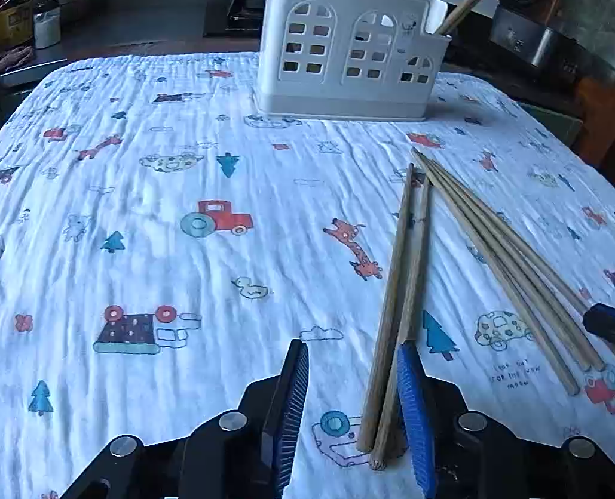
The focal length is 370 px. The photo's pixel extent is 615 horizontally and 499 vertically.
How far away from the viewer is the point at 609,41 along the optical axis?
775mm

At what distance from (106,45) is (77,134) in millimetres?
415

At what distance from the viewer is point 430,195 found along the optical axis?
11.10 inches

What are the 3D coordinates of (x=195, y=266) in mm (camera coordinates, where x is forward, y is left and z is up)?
(203, 64, -9)

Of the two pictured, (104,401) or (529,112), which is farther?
(529,112)

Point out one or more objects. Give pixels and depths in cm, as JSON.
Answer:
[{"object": "white utensil holder", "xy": [349, 52], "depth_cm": 31.3}, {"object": "white cloth", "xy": [140, 231], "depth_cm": 21.6}]

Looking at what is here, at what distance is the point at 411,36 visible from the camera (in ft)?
1.021

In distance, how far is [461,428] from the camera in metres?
0.069

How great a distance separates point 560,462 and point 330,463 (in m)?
0.103

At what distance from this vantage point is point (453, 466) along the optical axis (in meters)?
0.063

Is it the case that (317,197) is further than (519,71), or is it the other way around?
(519,71)

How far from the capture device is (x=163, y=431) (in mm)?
137

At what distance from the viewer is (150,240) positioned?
0.695ft

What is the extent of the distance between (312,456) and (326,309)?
0.080 meters

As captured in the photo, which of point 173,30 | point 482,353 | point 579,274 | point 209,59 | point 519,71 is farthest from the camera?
point 519,71

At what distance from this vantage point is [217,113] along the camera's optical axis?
340 millimetres

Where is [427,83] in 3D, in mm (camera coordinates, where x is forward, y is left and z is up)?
(362, -127, 185)

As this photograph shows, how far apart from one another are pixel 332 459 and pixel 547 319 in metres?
0.168
